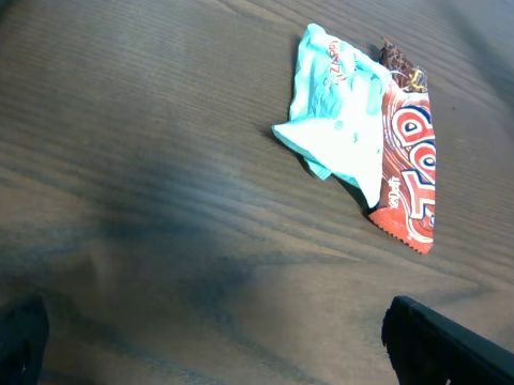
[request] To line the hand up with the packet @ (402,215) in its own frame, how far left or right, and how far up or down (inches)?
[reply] Right 4.9 in; down 1.6 in
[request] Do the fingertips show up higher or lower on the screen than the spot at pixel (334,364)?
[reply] Higher
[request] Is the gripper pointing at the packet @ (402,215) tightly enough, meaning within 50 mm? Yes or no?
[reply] No
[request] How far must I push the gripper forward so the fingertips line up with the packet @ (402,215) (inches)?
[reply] About 5.1 in
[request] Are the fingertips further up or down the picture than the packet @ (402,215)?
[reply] Down
